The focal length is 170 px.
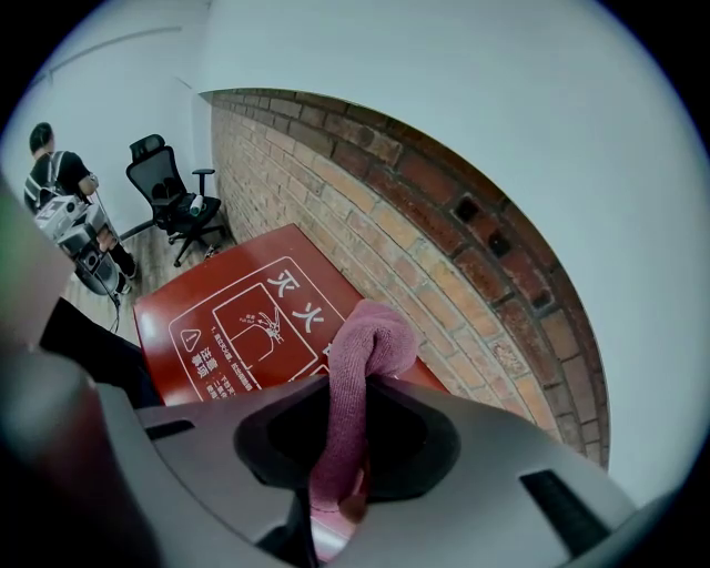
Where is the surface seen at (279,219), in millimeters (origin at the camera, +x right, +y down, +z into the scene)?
(-317, -318, 668)

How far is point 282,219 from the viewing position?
0.65m

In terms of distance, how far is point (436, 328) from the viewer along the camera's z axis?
36.8cm

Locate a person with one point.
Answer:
(56, 176)

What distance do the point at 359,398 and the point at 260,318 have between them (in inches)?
3.70

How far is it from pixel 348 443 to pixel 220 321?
0.409ft

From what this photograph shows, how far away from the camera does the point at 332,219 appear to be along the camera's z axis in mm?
451

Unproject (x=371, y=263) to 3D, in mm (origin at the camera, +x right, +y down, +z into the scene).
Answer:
(50, -73, 427)

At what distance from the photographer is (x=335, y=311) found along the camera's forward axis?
0.14m

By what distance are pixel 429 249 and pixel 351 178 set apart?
0.24m

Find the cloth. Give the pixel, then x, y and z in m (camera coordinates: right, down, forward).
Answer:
(367, 352), at (0.009, 0.035, 0.093)

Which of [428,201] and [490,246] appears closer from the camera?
[490,246]

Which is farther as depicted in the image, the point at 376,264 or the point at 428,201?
the point at 376,264

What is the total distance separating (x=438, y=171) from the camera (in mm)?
226

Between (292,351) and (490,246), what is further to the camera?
(490,246)

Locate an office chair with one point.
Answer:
[166, 184]

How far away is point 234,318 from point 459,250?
0.33 meters

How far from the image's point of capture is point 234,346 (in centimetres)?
10.6

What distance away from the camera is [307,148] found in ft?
1.27

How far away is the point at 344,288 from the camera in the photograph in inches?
6.27
